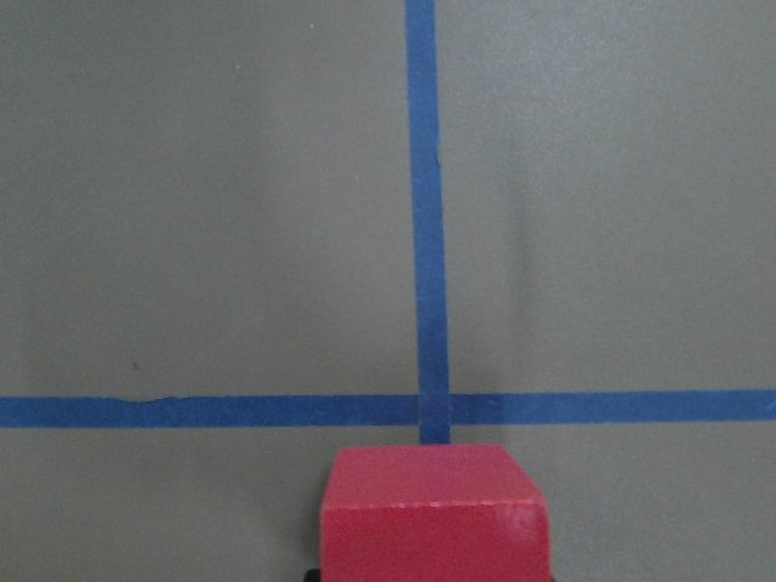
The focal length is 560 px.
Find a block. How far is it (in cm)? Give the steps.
Position in the image: (434, 509)
Endpoints: (321, 513), (546, 513)
Size in the image = 546 - 321 = 225 px
Actual size ≈ 5.0 cm
Depth = focal length * actual size / size in the image = 560 * 5.0 / 225 = 12.4 cm
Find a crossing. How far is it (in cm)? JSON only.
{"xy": [422, 410], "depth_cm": 18.4}
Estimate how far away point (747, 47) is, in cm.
19.1
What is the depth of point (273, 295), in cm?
18.7
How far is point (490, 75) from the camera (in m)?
0.191
